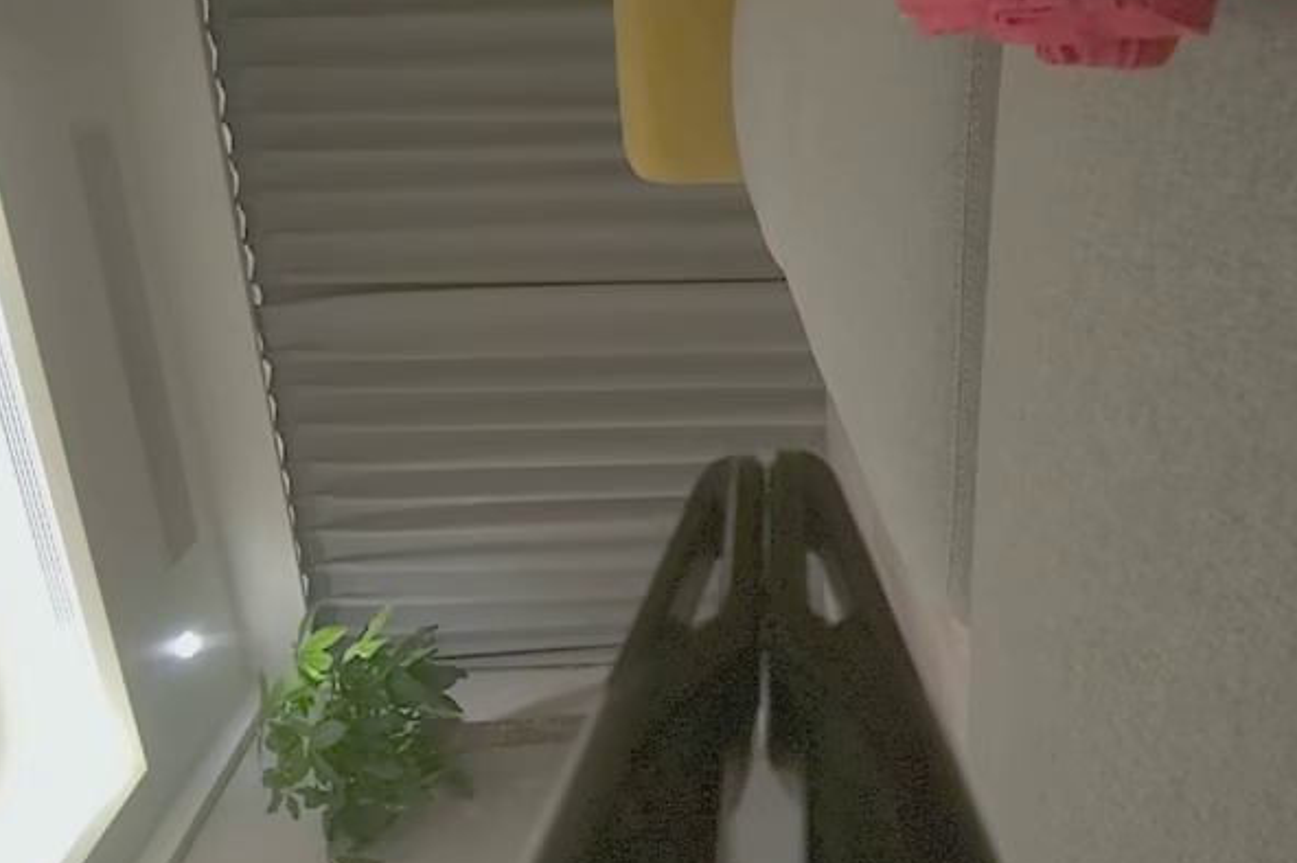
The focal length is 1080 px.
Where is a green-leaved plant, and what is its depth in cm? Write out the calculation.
Pixel: (360, 717)
Edge pixels: (261, 754), (451, 742)
Size in pixels = √((451 - 261)² + (754 - 742)²) = 190 px
True size ≈ 61.0 cm
Depth = focal length × true size / size in pixels = 1080 × 61.0 / 190 = 346.7 cm
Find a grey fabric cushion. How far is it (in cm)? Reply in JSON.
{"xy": [866, 99], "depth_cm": 78.2}
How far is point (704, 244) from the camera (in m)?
3.98
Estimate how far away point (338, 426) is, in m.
4.03
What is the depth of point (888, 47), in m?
0.73
